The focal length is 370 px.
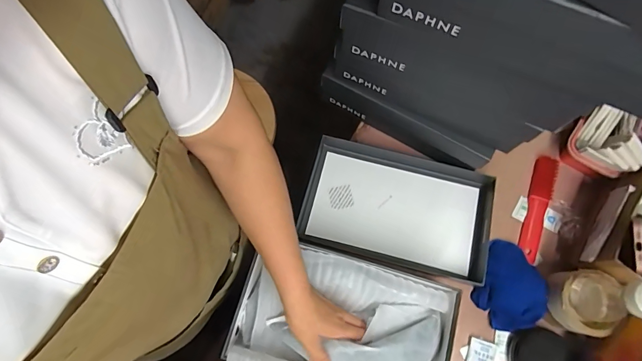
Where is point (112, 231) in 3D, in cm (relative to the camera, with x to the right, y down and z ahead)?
(-13.9, 3.4, 25.0)

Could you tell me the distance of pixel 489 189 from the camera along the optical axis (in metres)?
0.635

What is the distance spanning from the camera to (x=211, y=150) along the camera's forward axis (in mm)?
363

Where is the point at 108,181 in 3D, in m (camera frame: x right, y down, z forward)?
(-0.131, 0.001, 0.230)

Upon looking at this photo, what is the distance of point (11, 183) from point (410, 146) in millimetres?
584

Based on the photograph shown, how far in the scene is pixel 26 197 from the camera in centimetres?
20.2

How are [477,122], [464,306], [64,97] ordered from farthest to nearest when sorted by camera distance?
[464,306] → [477,122] → [64,97]

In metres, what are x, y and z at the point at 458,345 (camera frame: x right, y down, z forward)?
(0.213, 0.255, 0.577)

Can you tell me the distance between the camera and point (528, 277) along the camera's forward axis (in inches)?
23.14

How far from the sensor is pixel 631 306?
436 mm

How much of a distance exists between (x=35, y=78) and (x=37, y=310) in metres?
0.141

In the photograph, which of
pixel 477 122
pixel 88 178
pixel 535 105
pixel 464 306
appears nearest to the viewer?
pixel 88 178

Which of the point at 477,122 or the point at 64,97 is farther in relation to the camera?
the point at 477,122

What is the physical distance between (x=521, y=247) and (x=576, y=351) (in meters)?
0.166

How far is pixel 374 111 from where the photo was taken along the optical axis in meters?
0.634

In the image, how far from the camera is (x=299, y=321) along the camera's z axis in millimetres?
471

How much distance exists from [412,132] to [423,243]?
0.609ft

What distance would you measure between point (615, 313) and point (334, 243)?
0.391 m

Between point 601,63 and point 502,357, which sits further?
point 502,357

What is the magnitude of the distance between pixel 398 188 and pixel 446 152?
0.332ft

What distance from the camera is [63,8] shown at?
0.180 meters

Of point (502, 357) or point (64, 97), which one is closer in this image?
point (64, 97)

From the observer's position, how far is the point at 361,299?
21.40 inches
